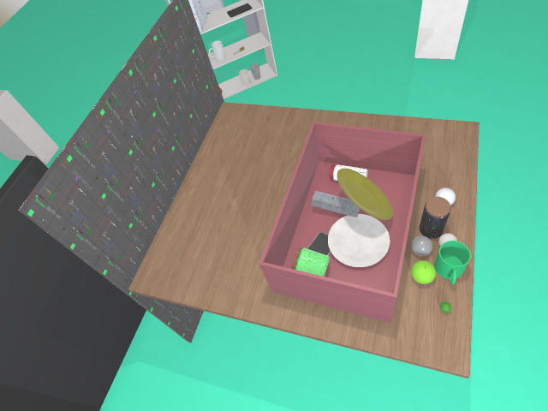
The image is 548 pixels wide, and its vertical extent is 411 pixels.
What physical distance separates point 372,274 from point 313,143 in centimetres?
53.1

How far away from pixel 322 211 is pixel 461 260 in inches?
19.87

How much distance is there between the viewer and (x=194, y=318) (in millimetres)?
2025

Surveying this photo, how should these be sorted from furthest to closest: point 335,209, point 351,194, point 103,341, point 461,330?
point 103,341 > point 335,209 > point 351,194 > point 461,330

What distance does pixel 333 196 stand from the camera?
1.458 m

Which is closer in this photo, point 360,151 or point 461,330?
point 461,330

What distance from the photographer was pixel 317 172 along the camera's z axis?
1.612 m

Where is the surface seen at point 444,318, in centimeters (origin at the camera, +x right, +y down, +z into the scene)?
(52.6, 34.9, 121.5)

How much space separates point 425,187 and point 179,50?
108.6cm

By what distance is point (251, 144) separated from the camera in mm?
1767

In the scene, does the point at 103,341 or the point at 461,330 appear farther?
the point at 103,341

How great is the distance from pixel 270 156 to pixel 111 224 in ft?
2.328

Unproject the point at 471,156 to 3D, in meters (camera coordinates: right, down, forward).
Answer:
(0.766, -0.191, 1.531)

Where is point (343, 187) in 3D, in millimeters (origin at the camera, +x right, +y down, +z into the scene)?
(237, -63, 1341)

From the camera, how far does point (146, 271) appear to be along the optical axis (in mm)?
1490

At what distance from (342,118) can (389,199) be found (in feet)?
1.552

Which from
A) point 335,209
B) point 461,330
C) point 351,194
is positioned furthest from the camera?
point 335,209

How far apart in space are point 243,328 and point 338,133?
44.45 inches

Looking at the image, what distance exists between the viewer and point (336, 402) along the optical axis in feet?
5.780

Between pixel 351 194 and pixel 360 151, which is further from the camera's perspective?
pixel 360 151

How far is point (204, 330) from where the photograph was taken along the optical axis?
205.0 centimetres

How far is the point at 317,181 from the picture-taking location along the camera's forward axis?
158.7cm

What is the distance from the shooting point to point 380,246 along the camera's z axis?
1.370 m
